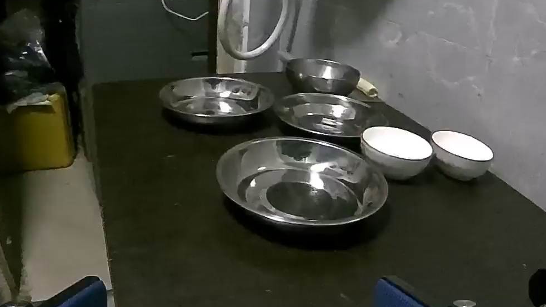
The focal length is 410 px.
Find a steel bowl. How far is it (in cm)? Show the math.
Location: (203, 101)
Edges: (160, 99), (272, 102)
Size in the image = √((272 - 160)² + (102 - 99)²) = 112 px
Physical size ≈ 15.4 cm
Distance = focal length × physical size / size in the image = 410 × 15.4 / 112 = 56.4 cm
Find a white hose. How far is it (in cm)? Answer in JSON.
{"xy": [265, 46], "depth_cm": 92.7}
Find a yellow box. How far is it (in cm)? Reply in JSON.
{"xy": [30, 136], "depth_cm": 168.4}
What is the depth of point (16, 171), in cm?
175.4
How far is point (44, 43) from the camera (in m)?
1.64
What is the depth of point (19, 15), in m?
1.62
